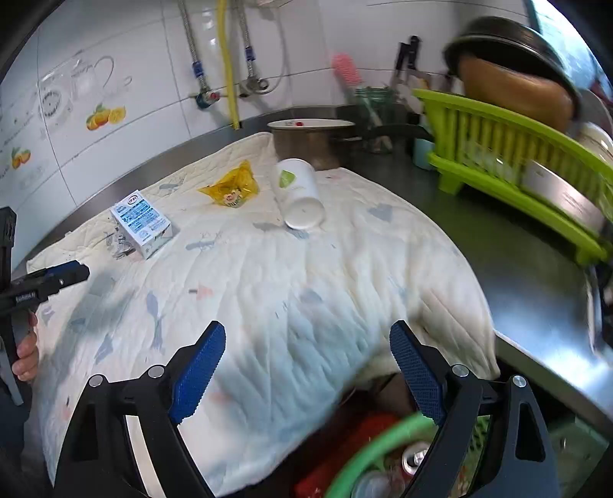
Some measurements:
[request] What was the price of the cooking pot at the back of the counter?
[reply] Cannot be determined from the photo
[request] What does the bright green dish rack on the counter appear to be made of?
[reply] Plastic
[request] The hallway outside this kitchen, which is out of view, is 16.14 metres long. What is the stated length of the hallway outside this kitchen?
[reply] The hallway is stated to be 16.14 metres long.
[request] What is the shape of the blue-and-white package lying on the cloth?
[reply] The package is a rectangular box.
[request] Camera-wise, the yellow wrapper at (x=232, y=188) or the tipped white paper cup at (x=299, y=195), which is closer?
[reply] The nearer one is the tipped white paper cup.
